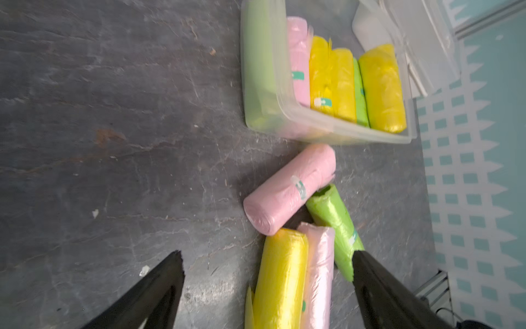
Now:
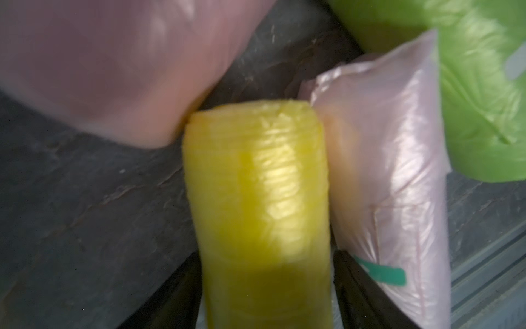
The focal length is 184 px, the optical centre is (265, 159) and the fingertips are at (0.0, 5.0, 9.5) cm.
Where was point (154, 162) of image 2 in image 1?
[245, 237]
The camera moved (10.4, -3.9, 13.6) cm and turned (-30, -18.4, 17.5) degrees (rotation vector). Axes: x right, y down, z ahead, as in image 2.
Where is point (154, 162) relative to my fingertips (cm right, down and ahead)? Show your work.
Match in image 1: (245, 237)
Lens distortion: small
Corrected for the turn = (245, 237) rotated by (30, 18.4, -17.5) degrees = (313, 131)
Shift in x = 313 - 154 = 159 px
Pixels from centre = 313 - 265 = 48 px
Depth = (focal length · move right - pixels from centre · move ahead) / shift = (184 · 10.4 - 48 · 13.6) / 159 = (1913.6 - 652.8) / 159 = 1260.8 / 159 = 7.9 cm
Right of the camera = (x - centre x) · depth / focal length = (154 - 265) · 7.9 / 184 = -4.8 cm
Down from the camera = (y - centre y) · depth / focal length = (162 - 159) · 7.9 / 184 = 0.1 cm
From the fingertips = (right, down, depth) - fingertips = (-4.8, 0.1, 7.9) - (0.0, 5.0, 9.5) = (-4.8, -4.9, -1.6) cm
If I closed now, would that point be between the fingertips? no
